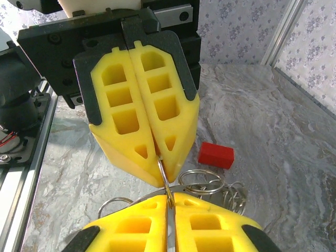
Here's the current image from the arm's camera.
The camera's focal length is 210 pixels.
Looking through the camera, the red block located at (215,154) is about 368 mm away.
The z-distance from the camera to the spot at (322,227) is 323 mm.
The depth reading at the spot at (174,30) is 130 mm.
